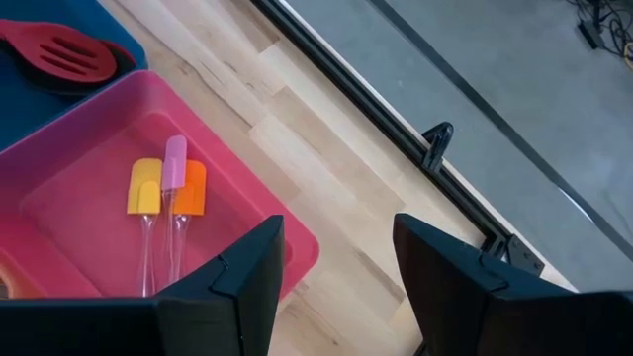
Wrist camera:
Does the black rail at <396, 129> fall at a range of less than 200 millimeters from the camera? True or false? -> False
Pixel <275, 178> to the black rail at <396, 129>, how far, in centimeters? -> ~17.7 centimeters
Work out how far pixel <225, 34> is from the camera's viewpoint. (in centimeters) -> ~41.8 centimeters
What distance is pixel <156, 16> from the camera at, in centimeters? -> ~39.9 centimeters
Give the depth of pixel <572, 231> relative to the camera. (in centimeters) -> ~158.1 centimeters
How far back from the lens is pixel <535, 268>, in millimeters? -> ~423 millimeters
